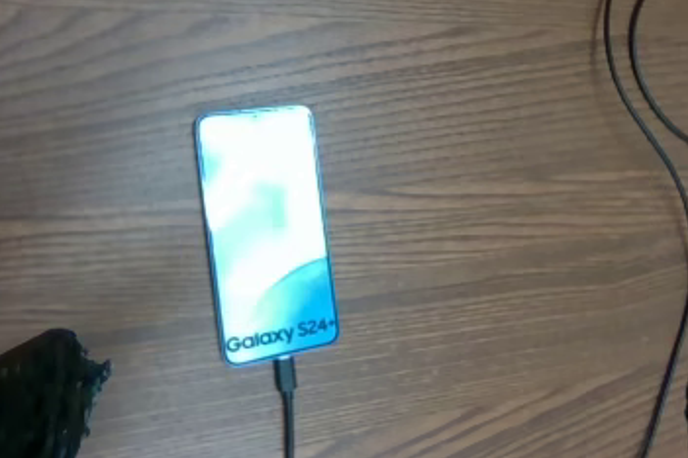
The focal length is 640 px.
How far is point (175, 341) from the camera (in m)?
0.39
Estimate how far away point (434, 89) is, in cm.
47.5
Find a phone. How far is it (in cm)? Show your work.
Location: (255, 141)
Edge pixels: (251, 110), (282, 355)
Apparent size = √((282 − 251)² + (355 − 110)²) = 247 px
Real size ≈ 15.7 cm
Depth = focal length × real size / apparent size = 640 × 15.7 / 247 = 40.7 cm
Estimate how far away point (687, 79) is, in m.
0.58
